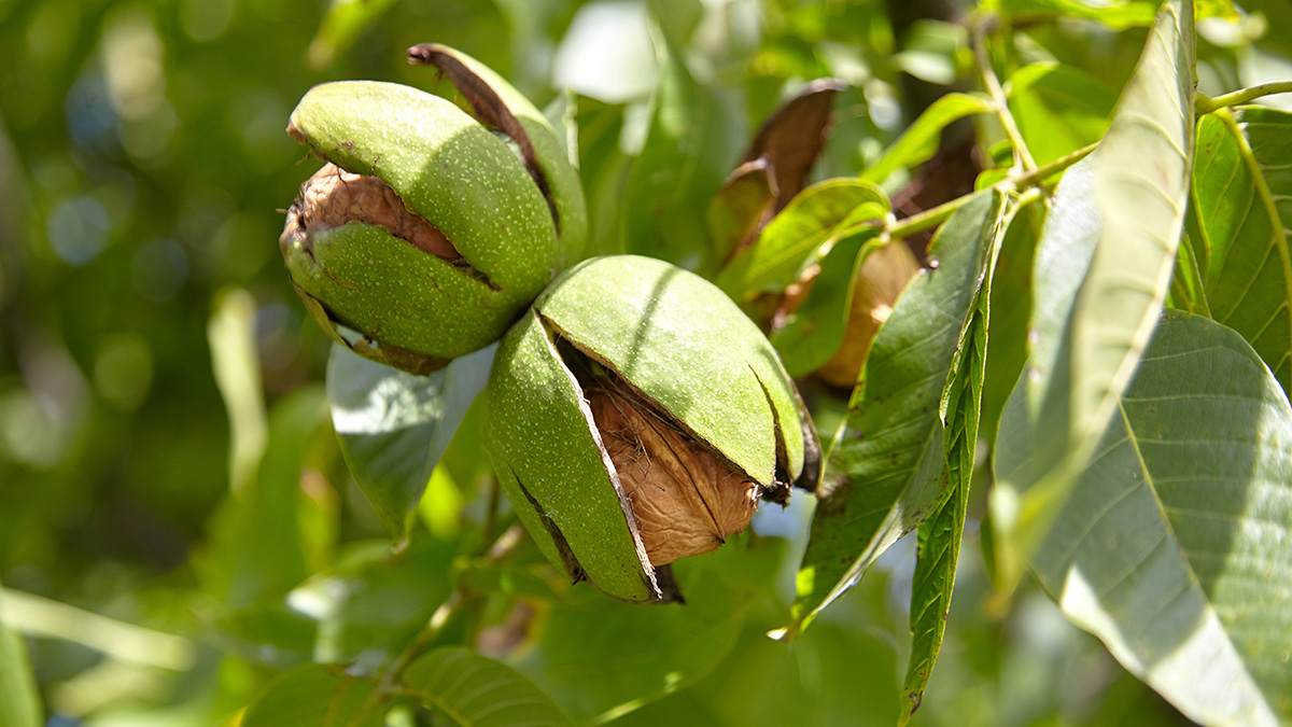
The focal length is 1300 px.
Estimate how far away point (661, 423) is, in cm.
19.2
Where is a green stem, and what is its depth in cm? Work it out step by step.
Position in the image: (960, 201)
Edge pixels: (848, 231), (1097, 145)
Size in pixels = sqrt((1097 - 848)^2 + (231 - 145)^2) = 263 px
True size ≈ 4.3 cm
Distance from the camera = focal length * true size / size in pixels = 1300 * 4.3 / 263 = 21.3 cm
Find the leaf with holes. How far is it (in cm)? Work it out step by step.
Position in the image: (893, 422)
Edge pixels: (792, 635), (986, 193)
Size in pixels = sqrt((986 - 792)^2 + (635 - 193)^2) = 483 px
True size ≈ 7.2 cm
Distance from the camera = focal length * true size / size in pixels = 1300 * 7.2 / 483 = 19.4 cm
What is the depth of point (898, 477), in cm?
19.4
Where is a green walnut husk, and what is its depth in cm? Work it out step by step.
Position in the image: (640, 422)
Edge pixels: (595, 259), (678, 598)
Size in pixels = sqrt((678 - 595)^2 + (598 - 259)^2) = 349 px
True size ≈ 5.1 cm
Distance from the camera = focal length * true size / size in pixels = 1300 * 5.1 / 349 = 19.0 cm
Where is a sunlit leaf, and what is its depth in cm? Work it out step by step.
Position in the image: (957, 474)
Edge pixels: (903, 722), (1008, 198)
Size in pixels = sqrt((1008 - 903)^2 + (722 - 198)^2) = 534 px
True size ≈ 7.5 cm
Distance from the camera = focal length * true size / size in pixels = 1300 * 7.5 / 534 = 18.3 cm
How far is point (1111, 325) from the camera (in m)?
0.136
